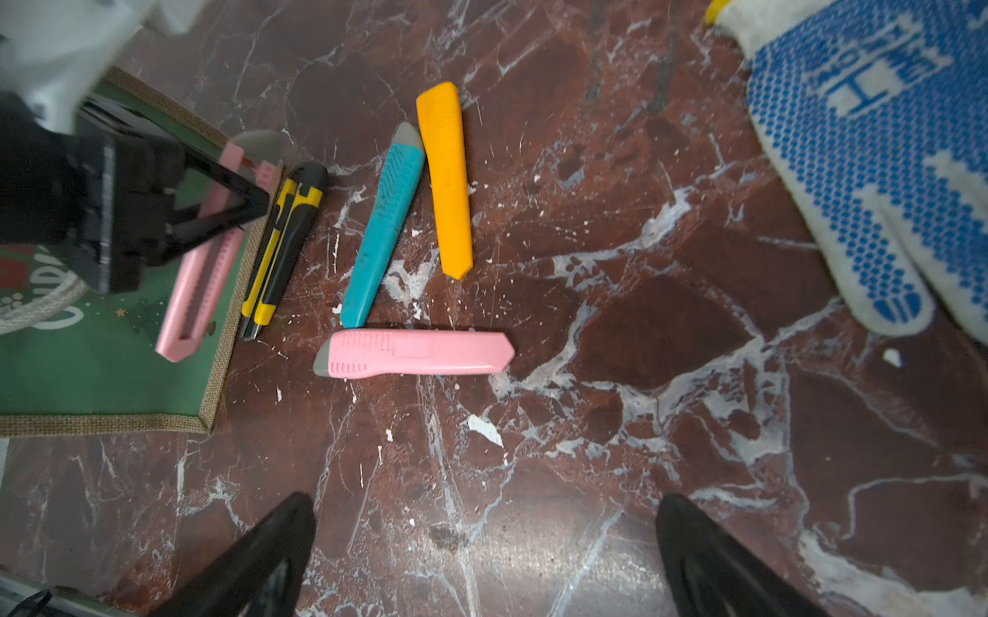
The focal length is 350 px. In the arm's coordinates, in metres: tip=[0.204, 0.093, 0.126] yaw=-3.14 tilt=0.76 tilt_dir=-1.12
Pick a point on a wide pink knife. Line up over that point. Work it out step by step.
Wide pink knife: pixel (416, 352)
Going straight down, the gripper lands at: (563, 444)
Offset right in the image ≈ -0.095 m
Offset up in the image ≈ 0.052 m
Image right, in the arm's axes = (cos(yaw), sin(yaw)) = (cos(-3.14), sin(-3.14)) = (-1.000, -0.002)
Image up, in the arm's axes = (-sin(yaw), cos(yaw)) = (0.002, -1.000)
Move = offset right × image right + offset up × image up = -0.095 × (-1.000, -0.002) + 0.052 × (0.002, -1.000) = (0.095, -0.052) m
New position = tip + move = (0.204, 0.093) + (0.095, -0.052) = (0.299, 0.041) m
Distance to move = √(0.095² + (-0.052)²) = 0.108 m
Lined up already (within 0.02 m)? 0.108 ≥ 0.02, so no
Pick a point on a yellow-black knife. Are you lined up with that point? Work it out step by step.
Yellow-black knife: pixel (283, 240)
Going straight down, the gripper lands at: (563, 444)
Offset right in the image ≈ -0.230 m
Offset up in the image ≈ 0.145 m
Image right, in the arm's axes = (cos(yaw), sin(yaw)) = (cos(-3.14), sin(-3.14)) = (-1.000, -0.002)
Image up, in the arm's axes = (-sin(yaw), cos(yaw)) = (0.002, -1.000)
Move = offset right × image right + offset up × image up = -0.230 × (-1.000, -0.002) + 0.145 × (0.002, -1.000) = (0.230, -0.145) m
New position = tip + move = (0.204, 0.093) + (0.230, -0.145) = (0.434, -0.052) m
Distance to move = √(0.230² + (-0.145)²) = 0.272 m
Lined up (within 0.02 m)? 0.272 ≥ 0.02, so no
